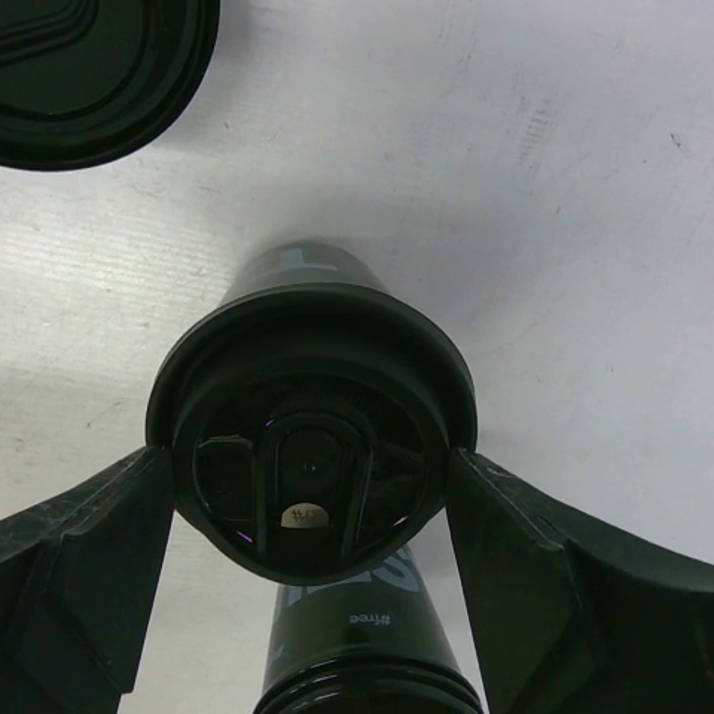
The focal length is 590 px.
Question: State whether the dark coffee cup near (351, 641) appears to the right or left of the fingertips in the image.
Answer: right

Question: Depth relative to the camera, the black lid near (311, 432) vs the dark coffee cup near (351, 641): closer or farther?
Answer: closer

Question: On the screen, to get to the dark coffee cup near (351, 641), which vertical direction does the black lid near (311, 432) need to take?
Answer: down

